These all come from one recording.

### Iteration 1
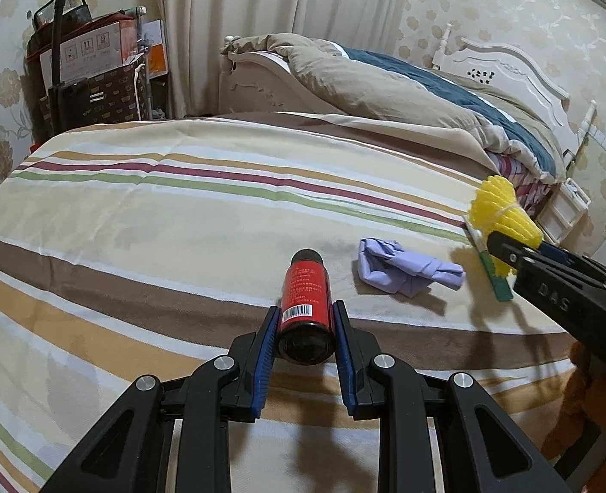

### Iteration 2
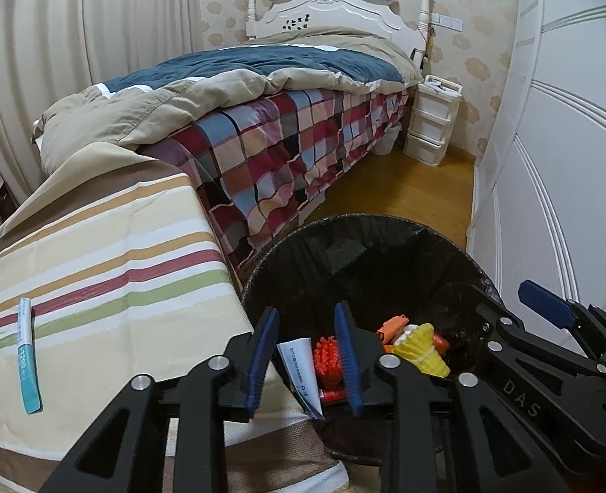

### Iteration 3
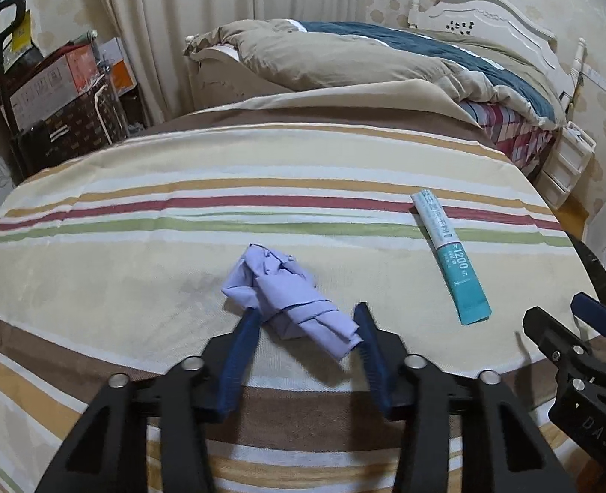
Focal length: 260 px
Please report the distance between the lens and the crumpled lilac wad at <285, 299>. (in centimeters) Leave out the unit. 10.7
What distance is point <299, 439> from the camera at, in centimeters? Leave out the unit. 9.0
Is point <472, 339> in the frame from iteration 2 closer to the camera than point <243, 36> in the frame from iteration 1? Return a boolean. True
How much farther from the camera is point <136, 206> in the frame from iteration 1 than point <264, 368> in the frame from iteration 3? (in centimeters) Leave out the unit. 6.9
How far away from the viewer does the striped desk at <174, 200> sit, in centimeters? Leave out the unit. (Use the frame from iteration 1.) 19.0
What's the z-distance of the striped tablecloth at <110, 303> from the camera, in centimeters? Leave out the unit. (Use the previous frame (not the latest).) 13.8
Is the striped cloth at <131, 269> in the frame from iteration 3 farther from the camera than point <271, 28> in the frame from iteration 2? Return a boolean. False
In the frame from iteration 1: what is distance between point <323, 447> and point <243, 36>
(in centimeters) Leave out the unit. 196.8
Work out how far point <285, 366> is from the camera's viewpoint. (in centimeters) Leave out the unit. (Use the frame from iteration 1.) 12.2
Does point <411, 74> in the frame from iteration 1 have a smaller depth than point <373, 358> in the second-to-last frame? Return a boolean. False
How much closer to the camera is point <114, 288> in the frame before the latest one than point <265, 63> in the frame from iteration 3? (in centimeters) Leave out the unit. 29.4
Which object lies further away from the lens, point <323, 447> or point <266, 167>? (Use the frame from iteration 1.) point <266, 167>
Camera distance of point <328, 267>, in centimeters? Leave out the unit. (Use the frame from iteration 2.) 30.7
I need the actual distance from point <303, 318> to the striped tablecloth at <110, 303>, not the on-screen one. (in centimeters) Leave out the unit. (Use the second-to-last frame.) 20.9
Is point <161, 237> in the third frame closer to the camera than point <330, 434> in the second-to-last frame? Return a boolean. True
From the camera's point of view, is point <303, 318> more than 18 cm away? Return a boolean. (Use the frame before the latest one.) True
